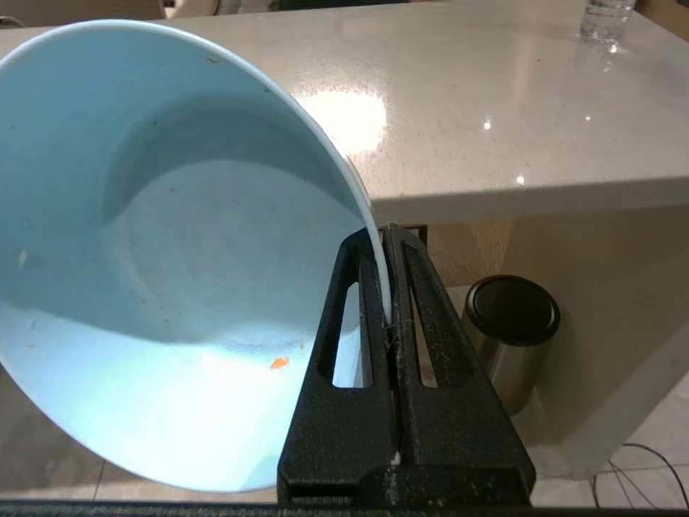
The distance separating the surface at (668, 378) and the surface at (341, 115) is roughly 68.2 cm.
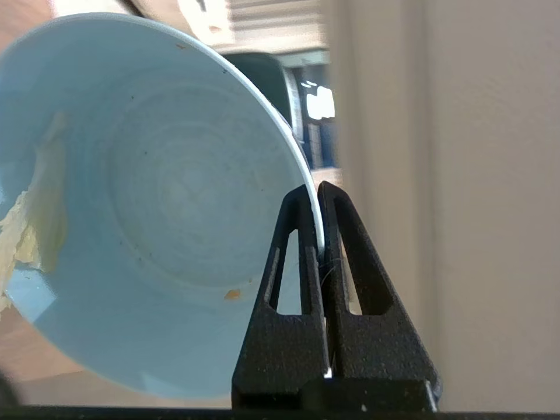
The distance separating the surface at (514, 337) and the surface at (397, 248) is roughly 19.0 cm.
